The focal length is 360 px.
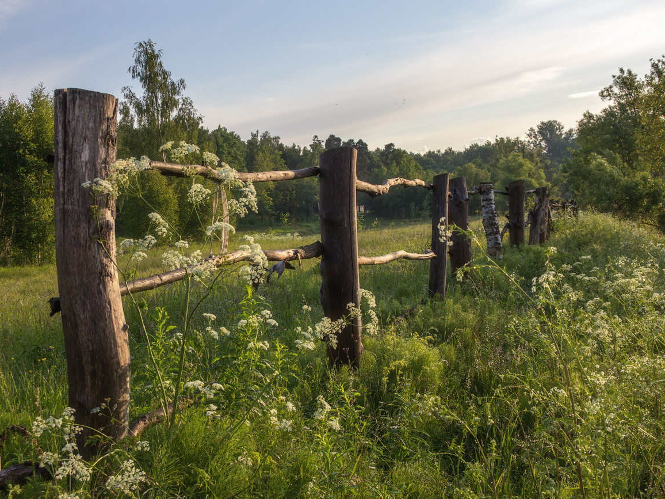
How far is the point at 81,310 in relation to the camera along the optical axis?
2.16 meters

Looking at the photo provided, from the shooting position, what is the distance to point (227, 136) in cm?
6443

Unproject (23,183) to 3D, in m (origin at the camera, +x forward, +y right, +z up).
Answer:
(19.75, -16.80, 3.57)

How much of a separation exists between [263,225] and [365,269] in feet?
168

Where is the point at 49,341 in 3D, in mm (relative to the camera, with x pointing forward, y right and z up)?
(5080, -3954, -1279)

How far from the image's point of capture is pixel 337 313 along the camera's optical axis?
3.69 m

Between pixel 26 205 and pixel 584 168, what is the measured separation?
36.6m

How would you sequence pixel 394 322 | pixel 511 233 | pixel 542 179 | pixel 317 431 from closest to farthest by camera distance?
pixel 317 431, pixel 394 322, pixel 511 233, pixel 542 179

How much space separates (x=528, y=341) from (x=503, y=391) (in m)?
1.12

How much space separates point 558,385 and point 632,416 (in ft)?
2.39

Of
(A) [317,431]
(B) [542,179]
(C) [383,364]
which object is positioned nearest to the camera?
(A) [317,431]

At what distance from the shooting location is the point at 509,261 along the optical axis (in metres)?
8.20

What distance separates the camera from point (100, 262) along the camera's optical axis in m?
2.19

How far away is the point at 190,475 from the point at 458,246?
18.4 ft

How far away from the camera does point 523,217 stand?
388 inches

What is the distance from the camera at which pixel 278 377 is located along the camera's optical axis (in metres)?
2.75

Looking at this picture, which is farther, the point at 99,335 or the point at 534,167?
the point at 534,167

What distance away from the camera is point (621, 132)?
106 ft

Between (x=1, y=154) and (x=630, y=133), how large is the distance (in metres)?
46.0

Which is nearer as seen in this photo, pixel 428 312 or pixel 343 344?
pixel 343 344

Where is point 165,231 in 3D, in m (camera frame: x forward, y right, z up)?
(2.05, -0.94, 0.10)

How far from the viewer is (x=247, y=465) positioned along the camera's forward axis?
208cm

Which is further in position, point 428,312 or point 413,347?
point 428,312
